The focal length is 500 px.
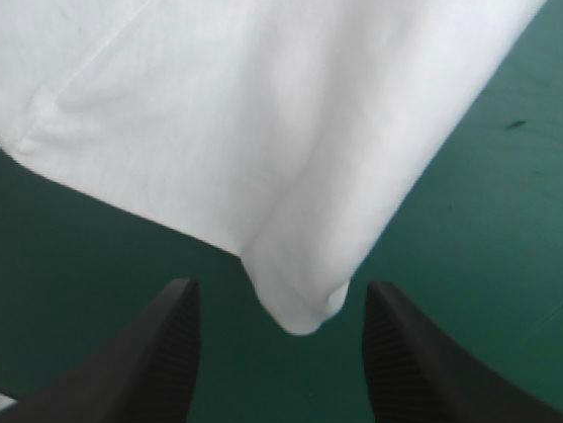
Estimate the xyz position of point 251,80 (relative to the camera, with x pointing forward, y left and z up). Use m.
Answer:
(0.153, 0.009, 0.041)

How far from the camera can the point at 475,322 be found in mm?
183

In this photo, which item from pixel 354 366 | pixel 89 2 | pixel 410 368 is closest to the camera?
pixel 410 368

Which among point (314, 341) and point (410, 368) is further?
point (314, 341)

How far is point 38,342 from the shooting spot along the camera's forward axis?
201mm

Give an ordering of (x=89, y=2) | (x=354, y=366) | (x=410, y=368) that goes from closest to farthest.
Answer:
(x=410, y=368) → (x=89, y=2) → (x=354, y=366)

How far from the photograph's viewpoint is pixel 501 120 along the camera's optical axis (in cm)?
15.8

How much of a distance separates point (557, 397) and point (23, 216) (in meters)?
0.206

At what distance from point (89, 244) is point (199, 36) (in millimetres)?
87

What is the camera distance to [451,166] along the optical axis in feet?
0.540

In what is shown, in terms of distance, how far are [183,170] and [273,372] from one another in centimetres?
8.7

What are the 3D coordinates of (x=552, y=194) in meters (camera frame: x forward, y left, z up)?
(0.165, -0.088, 0.006)

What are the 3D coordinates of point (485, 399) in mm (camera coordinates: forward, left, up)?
(74, -29, -27)

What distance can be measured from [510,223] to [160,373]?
12.8cm

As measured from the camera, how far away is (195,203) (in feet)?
0.555

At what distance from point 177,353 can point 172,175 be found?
0.079 metres

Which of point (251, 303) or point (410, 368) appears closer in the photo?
point (410, 368)

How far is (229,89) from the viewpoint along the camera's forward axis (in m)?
0.155

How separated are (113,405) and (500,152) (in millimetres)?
138

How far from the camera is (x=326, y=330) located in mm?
189

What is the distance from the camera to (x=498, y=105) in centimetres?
15.7

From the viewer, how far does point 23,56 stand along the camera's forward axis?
0.156 m
